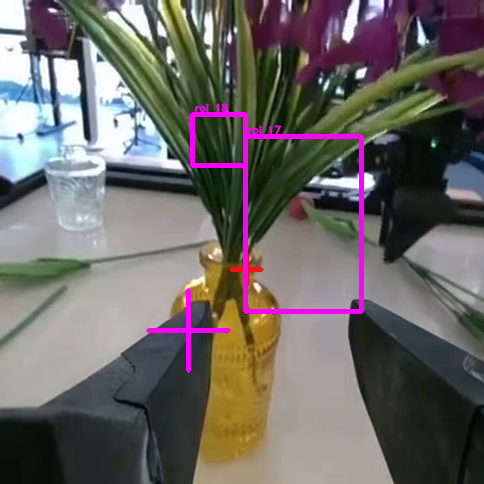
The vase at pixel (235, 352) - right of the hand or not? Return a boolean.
false
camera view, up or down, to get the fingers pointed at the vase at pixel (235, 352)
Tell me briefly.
Nudge it down.
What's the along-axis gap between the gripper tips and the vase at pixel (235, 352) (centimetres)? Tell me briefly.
Still 8.7 centimetres.
